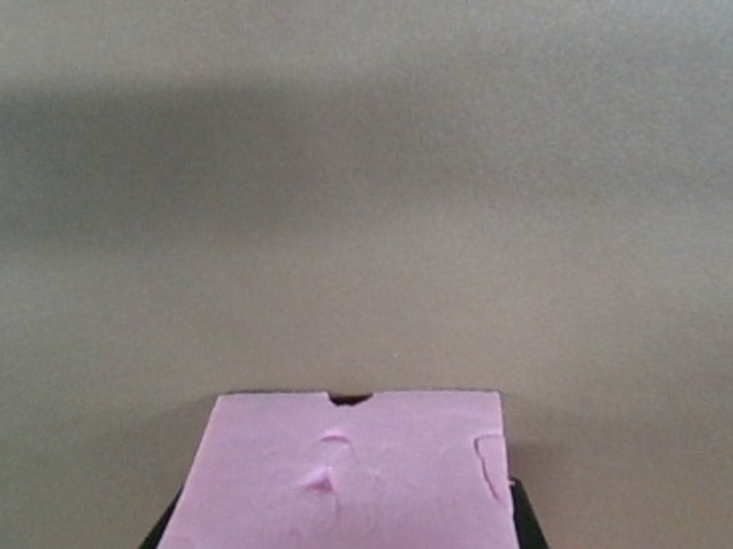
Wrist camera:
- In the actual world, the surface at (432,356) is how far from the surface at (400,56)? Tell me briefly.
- roughly 2.5 inches
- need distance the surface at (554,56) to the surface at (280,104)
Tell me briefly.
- Roughly 2.1 inches.
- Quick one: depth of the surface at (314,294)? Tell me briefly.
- 6.4 inches or so.
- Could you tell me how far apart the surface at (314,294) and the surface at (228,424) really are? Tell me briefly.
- Around 1.2 inches, point to point.
